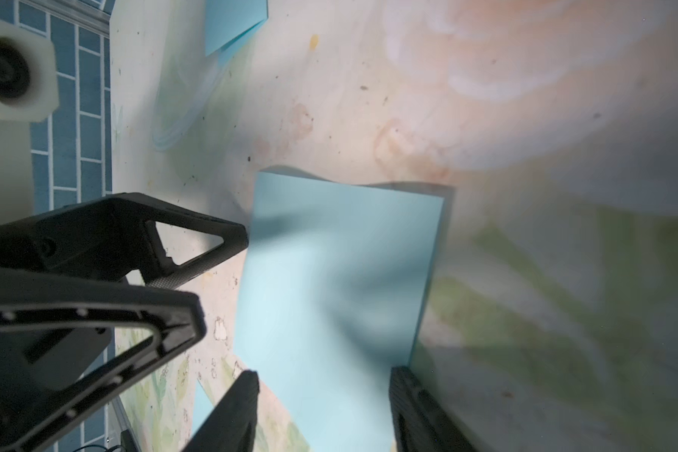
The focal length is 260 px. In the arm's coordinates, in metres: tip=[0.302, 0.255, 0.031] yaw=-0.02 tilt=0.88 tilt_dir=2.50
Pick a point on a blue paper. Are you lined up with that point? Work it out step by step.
Blue paper: pixel (341, 250)
Where the gripper would land if it went straight down: (356, 358)
Error right in the image: about -0.008 m
Error up in the image: about 0.044 m
Image right, in the arm's axes = (cos(yaw), sin(yaw)) = (cos(-0.02), sin(-0.02)) = (1.000, -0.020)
Image up, in the arm's axes = (-sin(yaw), cos(yaw)) = (0.020, 1.000)
Move = error right * image right + error up * image up = -0.008 * (1.000, -0.020) + 0.044 * (0.020, 1.000) = (-0.007, 0.044) m
New position = tip + move = (0.302, 0.255) + (-0.007, 0.044) = (0.295, 0.299) m
Distance to move = sqrt((-0.007)^2 + 0.044^2) = 0.045 m
Lined up (within 0.02 m)? 0.045 >= 0.02, so no
